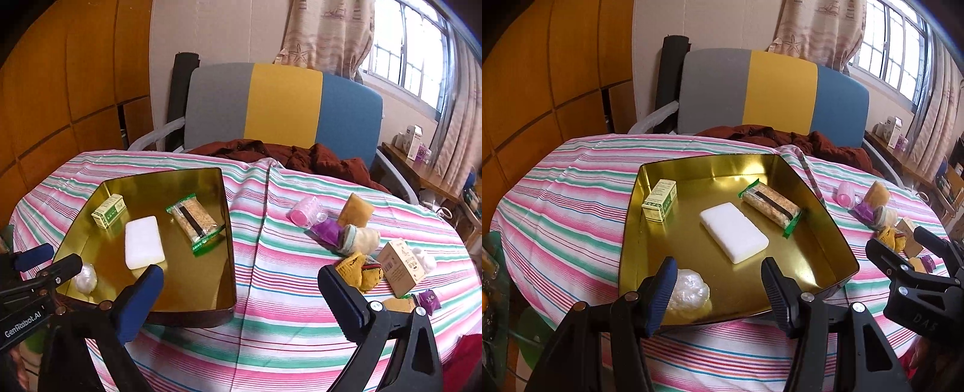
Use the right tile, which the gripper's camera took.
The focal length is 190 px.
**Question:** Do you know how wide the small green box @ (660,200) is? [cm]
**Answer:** 4 centimeters wide.

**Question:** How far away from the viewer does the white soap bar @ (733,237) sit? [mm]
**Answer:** About 239 millimeters from the camera.

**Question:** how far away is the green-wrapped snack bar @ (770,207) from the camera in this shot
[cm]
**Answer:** 29 centimeters.

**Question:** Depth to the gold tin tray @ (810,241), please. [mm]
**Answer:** Estimated at 266 millimeters.

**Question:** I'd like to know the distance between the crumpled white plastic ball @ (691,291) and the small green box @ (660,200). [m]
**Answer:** It's about 0.15 meters.

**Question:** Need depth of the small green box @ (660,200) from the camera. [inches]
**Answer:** I'd say 11 inches.

